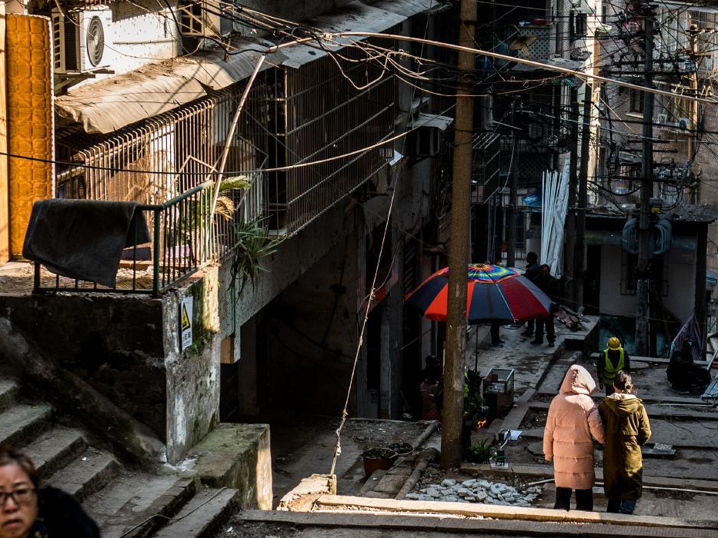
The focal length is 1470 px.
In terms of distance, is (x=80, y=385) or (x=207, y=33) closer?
(x=80, y=385)

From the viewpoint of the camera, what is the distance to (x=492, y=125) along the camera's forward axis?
2681 centimetres

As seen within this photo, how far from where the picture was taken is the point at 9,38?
1416cm

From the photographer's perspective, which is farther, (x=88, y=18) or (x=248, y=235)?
(x=248, y=235)

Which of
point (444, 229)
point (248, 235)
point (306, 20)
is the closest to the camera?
point (248, 235)

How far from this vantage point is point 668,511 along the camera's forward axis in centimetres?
1663

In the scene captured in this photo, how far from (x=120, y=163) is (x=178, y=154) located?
4.02 ft

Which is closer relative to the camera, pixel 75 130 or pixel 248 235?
pixel 75 130

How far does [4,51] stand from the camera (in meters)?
14.2

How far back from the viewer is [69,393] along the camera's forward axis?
13092mm

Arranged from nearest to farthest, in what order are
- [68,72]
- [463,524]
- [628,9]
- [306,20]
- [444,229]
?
[463,524] < [68,72] < [306,20] < [444,229] < [628,9]

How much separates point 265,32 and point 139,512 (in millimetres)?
9139

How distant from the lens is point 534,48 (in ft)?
125

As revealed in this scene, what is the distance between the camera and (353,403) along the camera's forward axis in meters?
24.9

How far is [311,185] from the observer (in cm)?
2072

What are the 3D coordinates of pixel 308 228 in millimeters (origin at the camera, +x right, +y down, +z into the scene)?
(-722, -589, 21620)

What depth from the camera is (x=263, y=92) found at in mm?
19357

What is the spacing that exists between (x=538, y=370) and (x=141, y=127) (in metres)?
14.7

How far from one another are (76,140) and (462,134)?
482 cm

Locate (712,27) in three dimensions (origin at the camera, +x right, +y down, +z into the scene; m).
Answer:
(11.57, -7.94, 47.60)

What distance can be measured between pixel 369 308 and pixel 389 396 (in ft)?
9.88

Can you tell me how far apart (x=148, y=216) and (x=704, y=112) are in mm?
36105

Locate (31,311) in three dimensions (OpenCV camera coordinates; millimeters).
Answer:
(-2866, 375, 13190)
